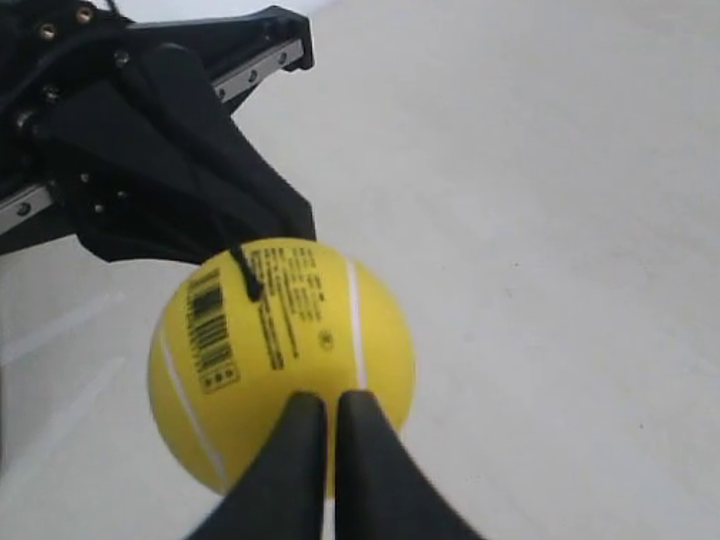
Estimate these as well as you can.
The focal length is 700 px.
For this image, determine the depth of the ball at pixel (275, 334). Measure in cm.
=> 13.1 cm
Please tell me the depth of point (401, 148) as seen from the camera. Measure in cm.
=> 58.2 cm
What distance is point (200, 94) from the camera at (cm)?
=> 18.8 cm
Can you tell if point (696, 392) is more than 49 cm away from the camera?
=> no
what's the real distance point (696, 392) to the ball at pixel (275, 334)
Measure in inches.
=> 10.7 in
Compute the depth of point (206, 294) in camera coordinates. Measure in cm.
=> 14.0 cm
